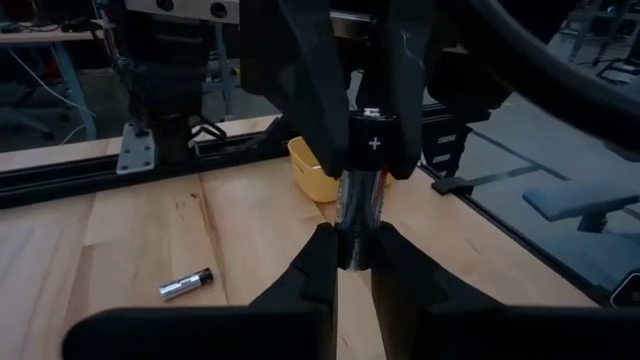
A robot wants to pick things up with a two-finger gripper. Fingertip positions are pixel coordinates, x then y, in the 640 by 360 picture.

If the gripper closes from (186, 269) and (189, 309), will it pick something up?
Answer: Yes

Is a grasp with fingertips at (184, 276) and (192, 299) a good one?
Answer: Yes

